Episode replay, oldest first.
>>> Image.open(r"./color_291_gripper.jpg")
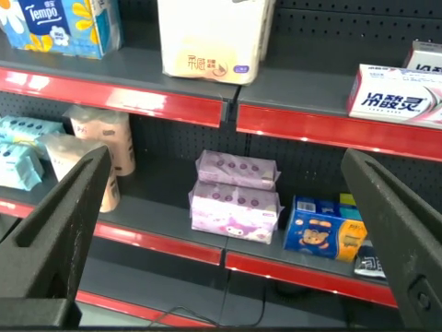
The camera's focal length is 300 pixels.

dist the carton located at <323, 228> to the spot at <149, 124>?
55.4cm

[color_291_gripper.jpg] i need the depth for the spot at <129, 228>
72.1cm

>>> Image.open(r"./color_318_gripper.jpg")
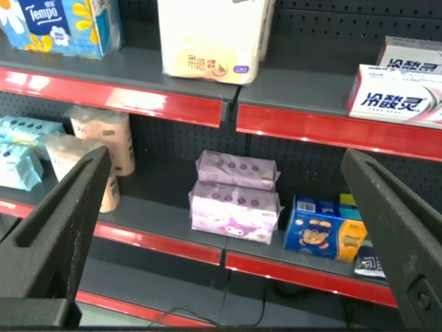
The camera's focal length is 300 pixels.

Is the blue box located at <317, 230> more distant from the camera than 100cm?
no

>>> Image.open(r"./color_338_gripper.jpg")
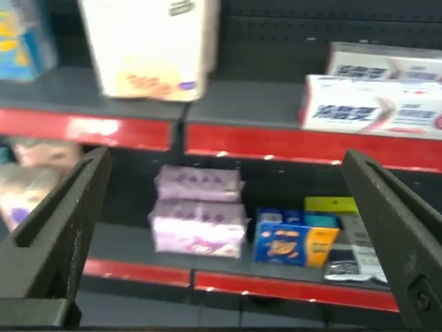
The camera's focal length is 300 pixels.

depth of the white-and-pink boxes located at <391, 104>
37.4cm

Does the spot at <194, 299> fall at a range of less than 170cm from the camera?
yes

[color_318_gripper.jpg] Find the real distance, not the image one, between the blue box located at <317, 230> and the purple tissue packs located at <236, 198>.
18.9cm

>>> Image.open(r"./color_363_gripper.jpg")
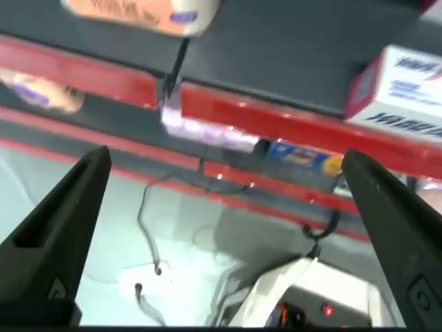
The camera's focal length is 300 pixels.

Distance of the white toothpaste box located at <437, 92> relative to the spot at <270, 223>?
94.2cm

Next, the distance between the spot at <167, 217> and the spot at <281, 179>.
60.9cm

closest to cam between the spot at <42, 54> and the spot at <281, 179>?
the spot at <42, 54>

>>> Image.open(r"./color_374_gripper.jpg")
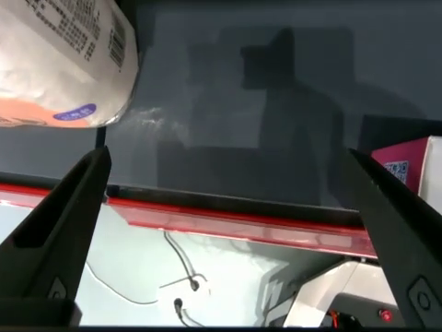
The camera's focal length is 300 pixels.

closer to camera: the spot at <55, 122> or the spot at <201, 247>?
the spot at <55, 122>

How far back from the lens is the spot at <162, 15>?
19.9cm

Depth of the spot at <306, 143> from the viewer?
17.8cm

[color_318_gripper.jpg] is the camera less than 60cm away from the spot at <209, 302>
no

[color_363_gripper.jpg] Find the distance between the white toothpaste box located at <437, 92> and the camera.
23.0cm

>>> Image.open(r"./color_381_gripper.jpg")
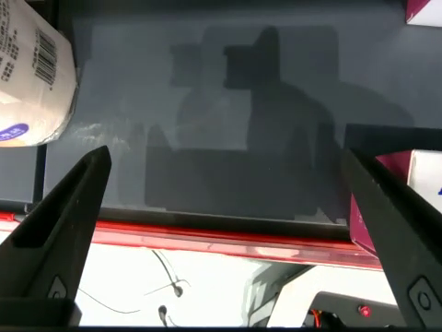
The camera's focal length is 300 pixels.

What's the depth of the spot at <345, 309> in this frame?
79.6cm

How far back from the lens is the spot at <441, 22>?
16.3cm

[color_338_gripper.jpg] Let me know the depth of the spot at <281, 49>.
59.9cm

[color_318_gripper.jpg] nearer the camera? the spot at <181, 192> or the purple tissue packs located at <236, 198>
the purple tissue packs located at <236, 198>

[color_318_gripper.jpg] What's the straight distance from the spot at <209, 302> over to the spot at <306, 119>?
73.4cm

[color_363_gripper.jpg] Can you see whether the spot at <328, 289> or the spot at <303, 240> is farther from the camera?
the spot at <303, 240>

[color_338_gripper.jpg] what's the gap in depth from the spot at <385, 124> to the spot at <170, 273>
27.4cm

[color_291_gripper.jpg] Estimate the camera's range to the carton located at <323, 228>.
65.2cm

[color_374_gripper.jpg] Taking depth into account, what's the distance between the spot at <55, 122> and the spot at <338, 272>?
78.8cm

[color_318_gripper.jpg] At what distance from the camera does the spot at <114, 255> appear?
102.6cm

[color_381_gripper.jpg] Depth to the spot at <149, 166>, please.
18.0cm

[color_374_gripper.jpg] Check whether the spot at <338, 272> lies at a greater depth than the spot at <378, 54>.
yes

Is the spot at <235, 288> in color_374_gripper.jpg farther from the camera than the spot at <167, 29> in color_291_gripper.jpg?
yes

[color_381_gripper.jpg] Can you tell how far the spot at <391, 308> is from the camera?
77.2cm

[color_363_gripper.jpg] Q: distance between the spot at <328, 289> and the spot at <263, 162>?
47.6cm

